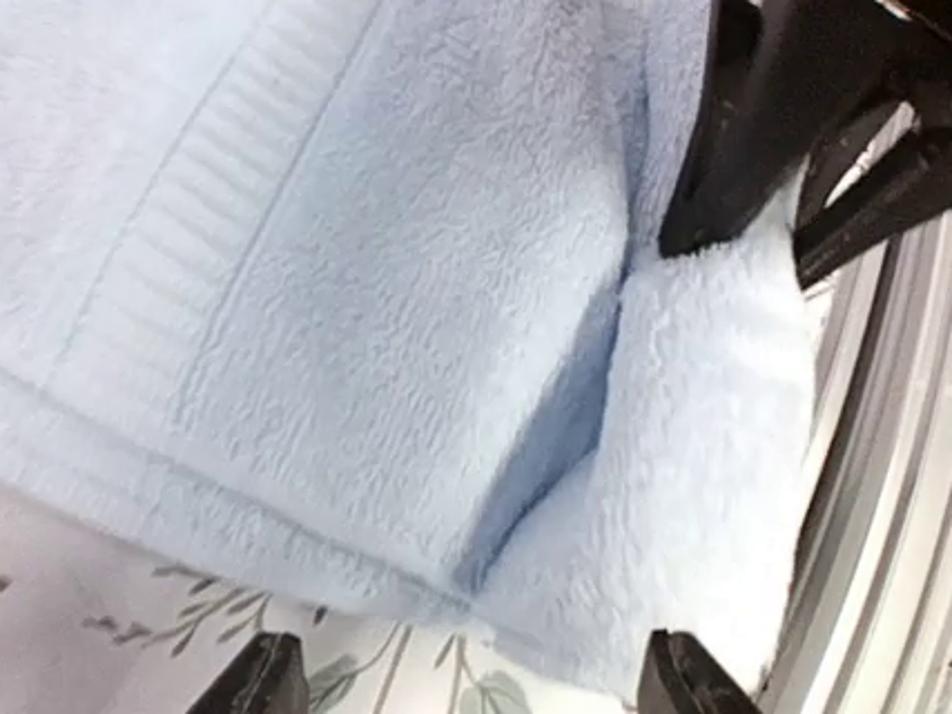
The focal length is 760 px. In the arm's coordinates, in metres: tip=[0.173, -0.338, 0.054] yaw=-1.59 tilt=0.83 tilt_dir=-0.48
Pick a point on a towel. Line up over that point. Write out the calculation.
Towel: at (235, 233)
Where the gripper would land: (363, 615)
Gap right in the image ≈ -0.028 m
Gap up in the image ≈ 0.073 m
Image right, in the arm's axes = (cos(yaw), sin(yaw)) = (cos(-1.59), sin(-1.59)) = (-0.019, -1.000)
Image up, in the arm's axes = (-sin(yaw), cos(yaw)) = (1.000, -0.019)
Move = gap right × image right + gap up × image up = -0.028 × (-0.019, -1.000) + 0.073 × (1.000, -0.019) = (0.074, 0.027) m
New position = tip + move = (0.173, -0.338) + (0.074, 0.027) = (0.247, -0.311) m
Length of the move = √(0.074² + 0.027²) = 0.079 m
Lined up before moving (within 0.02 m)? 0.079 ≥ 0.02, so no
